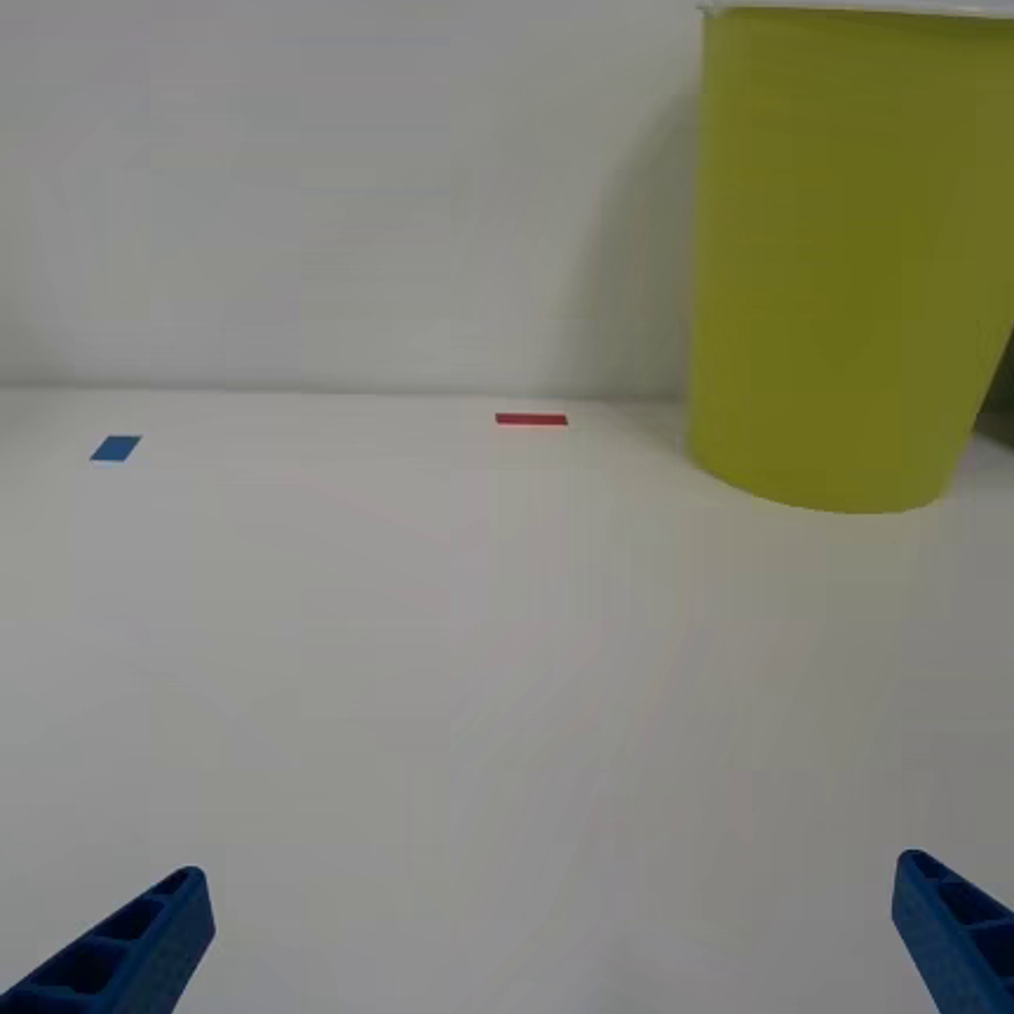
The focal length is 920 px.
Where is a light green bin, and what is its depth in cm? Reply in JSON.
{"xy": [874, 257], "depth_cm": 42.7}
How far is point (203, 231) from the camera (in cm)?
55.6
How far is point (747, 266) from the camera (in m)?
0.461
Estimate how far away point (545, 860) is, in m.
0.275
